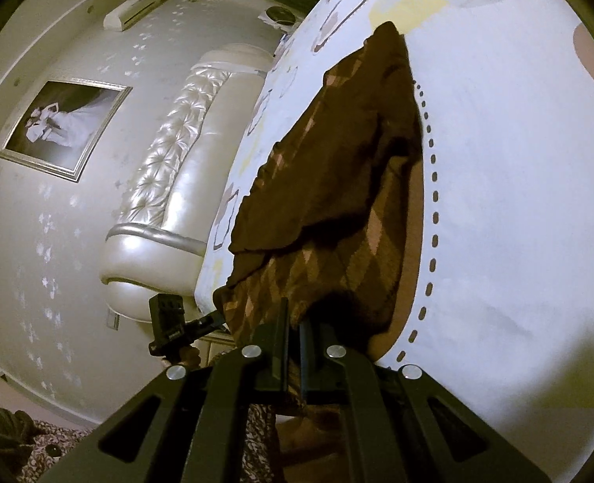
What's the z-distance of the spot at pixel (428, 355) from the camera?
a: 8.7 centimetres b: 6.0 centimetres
a

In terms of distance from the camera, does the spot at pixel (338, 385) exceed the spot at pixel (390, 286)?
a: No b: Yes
a

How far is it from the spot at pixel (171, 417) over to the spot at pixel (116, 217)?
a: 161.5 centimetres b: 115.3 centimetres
a

